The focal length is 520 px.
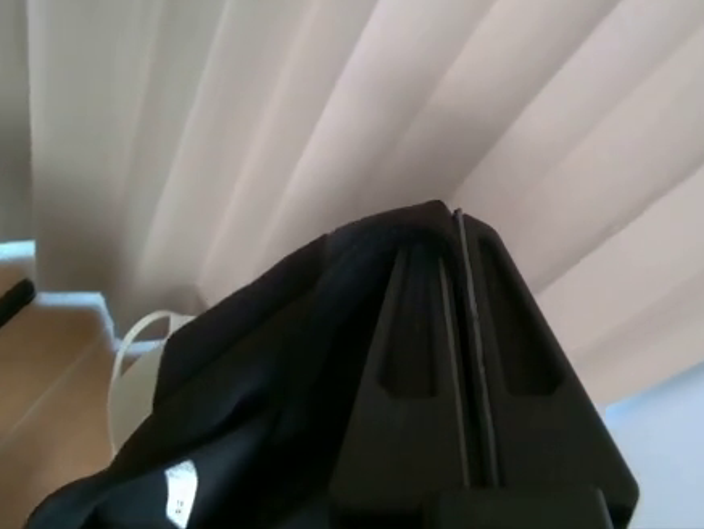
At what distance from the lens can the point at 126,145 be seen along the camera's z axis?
0.905 meters

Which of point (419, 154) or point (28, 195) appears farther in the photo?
point (28, 195)

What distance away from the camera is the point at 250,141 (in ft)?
2.468

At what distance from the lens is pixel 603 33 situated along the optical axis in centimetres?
46.4

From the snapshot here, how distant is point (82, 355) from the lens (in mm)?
1249

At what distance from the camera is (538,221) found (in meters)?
0.628

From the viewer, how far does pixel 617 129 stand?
51.6cm

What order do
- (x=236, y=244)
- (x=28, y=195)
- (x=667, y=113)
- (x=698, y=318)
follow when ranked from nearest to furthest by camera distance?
(x=667, y=113) < (x=698, y=318) < (x=236, y=244) < (x=28, y=195)

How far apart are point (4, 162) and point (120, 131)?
339mm

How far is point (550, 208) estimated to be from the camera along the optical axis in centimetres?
61.1

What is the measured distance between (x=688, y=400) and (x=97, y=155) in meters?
1.005

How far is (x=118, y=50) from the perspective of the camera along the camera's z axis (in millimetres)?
794

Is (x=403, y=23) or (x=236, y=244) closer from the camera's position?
(x=403, y=23)

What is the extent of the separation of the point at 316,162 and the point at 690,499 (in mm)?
625

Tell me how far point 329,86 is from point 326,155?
0.105 meters

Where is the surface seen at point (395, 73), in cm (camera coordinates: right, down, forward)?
(4.9, -21.3, 58.1)

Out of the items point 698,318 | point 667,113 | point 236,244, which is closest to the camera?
point 667,113

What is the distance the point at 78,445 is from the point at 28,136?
62.0cm

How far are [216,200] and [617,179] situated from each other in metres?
0.602

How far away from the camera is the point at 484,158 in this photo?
1.983 feet

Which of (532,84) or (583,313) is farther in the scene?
(583,313)

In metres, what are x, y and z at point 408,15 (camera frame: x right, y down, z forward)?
(0.058, -0.255, 0.530)

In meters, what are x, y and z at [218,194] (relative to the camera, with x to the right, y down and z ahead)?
(-0.210, -0.112, 0.863)
